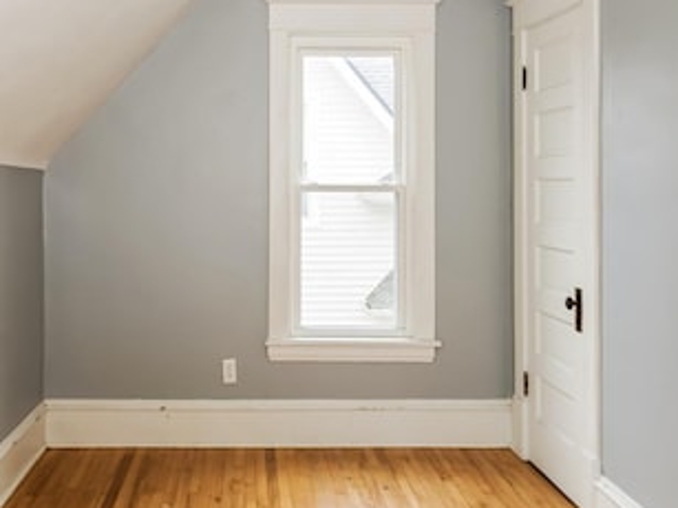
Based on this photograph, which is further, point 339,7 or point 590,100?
point 339,7

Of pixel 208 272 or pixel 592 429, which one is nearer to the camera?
pixel 592 429

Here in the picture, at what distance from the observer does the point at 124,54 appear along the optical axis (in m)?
3.72

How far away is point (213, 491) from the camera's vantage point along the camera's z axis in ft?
12.2

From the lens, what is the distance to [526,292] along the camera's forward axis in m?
4.24

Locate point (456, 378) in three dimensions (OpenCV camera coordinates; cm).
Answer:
(60, 64, 448)

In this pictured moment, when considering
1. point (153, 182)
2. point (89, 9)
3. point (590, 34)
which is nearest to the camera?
point (89, 9)

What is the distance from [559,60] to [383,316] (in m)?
1.58

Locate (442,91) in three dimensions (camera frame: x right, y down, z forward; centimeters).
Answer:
(53, -85, 435)

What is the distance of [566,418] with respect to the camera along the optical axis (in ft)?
12.5

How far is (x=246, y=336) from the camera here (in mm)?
4348

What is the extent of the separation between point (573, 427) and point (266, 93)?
2140 mm

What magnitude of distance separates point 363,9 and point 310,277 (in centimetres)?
143

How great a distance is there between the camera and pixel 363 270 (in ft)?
14.6

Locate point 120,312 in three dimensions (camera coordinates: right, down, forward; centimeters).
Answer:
(-115, 31, 426)

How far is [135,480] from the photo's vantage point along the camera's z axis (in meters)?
3.81

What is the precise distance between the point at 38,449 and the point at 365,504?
1.67 metres

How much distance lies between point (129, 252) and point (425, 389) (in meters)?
1.70

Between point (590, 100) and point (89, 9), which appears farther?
point (590, 100)

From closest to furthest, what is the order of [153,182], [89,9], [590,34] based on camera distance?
1. [89,9]
2. [590,34]
3. [153,182]

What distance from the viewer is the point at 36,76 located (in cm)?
290

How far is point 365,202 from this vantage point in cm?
442

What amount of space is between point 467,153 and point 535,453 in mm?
1520
